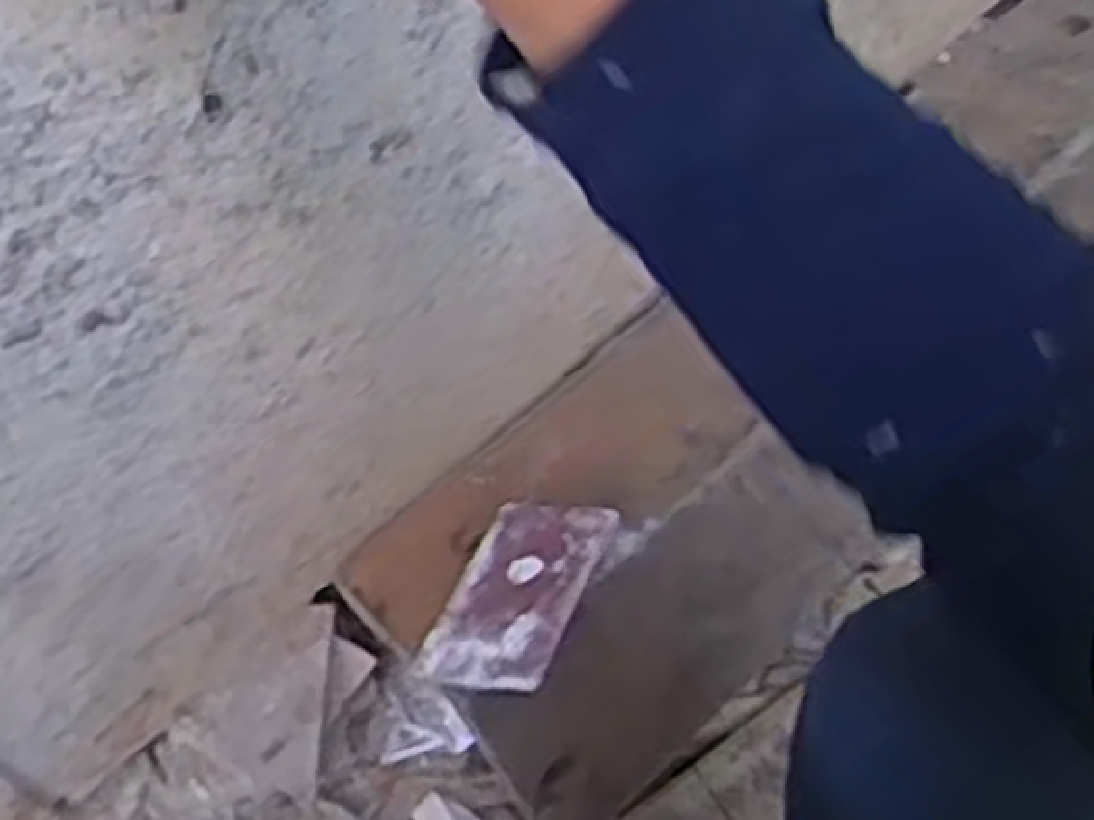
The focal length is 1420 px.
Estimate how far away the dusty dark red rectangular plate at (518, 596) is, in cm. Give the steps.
Endpoints: (567, 506), (467, 690)
Actual span: about 11.6 cm
Apparent span = sqrt((567 - 467)^2 + (690 - 506)^2) = 209 px
Distance = focal length * actual span / apparent span = 1420 * 11.6 / 209 = 78.8 cm
